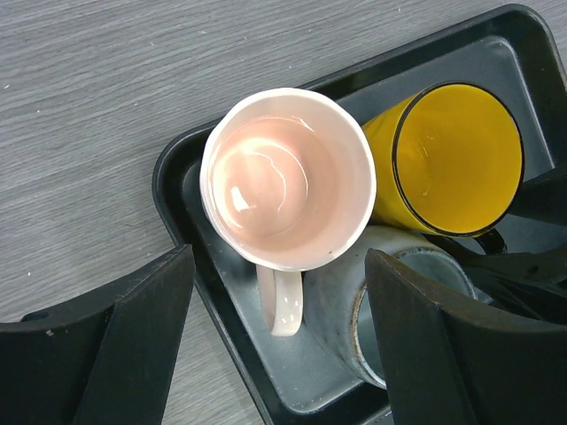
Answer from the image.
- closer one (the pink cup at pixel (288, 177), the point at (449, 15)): pink cup at pixel (288, 177)
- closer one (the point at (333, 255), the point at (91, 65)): point at (333, 255)
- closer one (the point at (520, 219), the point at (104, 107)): point at (104, 107)
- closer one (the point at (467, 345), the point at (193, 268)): point at (467, 345)
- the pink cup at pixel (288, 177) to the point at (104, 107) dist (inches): 5.1
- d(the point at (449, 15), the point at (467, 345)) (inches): 12.3
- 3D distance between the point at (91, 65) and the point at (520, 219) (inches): 14.2
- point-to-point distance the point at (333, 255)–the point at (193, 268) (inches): 2.6
